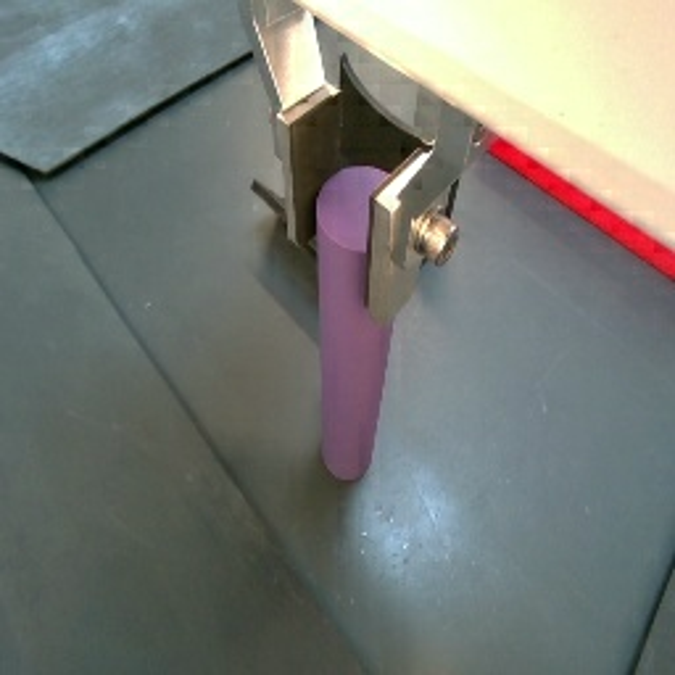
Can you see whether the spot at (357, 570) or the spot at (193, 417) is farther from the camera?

spot at (193, 417)

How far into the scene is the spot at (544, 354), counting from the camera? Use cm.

29.5

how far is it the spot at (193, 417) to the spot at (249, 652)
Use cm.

12.9

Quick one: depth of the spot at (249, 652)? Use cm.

17.7

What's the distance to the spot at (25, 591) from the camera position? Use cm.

14.6

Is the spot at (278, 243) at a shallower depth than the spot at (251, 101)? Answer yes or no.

Yes

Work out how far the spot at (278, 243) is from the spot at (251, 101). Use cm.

16.2

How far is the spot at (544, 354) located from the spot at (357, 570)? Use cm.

17.7

